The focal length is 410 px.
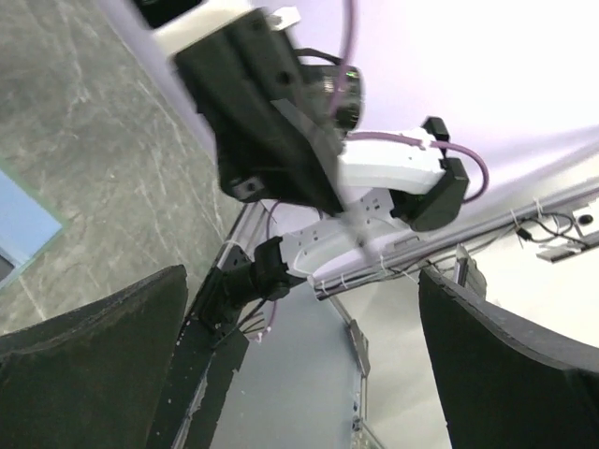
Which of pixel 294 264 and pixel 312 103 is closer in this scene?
pixel 312 103

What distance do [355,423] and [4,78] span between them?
0.91m

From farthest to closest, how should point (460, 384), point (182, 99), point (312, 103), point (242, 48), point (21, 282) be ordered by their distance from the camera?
point (182, 99) > point (21, 282) > point (312, 103) > point (242, 48) > point (460, 384)

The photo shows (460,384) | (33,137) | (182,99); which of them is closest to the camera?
(460,384)

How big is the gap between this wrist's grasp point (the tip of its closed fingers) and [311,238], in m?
0.46

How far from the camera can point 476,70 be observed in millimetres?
760

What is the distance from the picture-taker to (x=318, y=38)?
72.9 centimetres

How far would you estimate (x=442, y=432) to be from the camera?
166.1 centimetres

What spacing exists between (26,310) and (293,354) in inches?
19.96

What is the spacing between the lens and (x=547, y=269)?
3.762 feet

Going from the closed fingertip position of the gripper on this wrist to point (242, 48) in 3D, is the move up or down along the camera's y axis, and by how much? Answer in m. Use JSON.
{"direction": "up", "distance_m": 0.114}

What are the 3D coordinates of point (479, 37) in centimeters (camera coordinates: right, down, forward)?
(33.3, -34.4, 72.8)

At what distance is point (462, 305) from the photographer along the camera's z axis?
102 mm

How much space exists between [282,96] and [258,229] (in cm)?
68.6

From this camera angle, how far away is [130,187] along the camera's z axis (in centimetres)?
61.3

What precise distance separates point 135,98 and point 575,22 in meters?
0.80

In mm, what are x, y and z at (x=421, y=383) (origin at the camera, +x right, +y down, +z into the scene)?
(460, 599, 1487)

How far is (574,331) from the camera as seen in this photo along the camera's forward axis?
1.28m

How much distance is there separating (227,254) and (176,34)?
1.817ft

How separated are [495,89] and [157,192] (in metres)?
0.67

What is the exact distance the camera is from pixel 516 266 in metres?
1.14

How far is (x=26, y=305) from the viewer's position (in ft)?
1.38

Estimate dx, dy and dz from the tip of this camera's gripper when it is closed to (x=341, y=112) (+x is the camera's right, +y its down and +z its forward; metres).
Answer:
(0.034, -0.111, 0.184)

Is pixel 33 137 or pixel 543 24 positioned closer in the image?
pixel 33 137

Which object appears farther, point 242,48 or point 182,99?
point 182,99

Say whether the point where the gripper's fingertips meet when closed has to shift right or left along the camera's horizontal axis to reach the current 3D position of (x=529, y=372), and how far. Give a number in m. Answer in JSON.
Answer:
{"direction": "right", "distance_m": 0.040}

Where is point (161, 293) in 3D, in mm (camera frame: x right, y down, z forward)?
(-43, 21, 127)
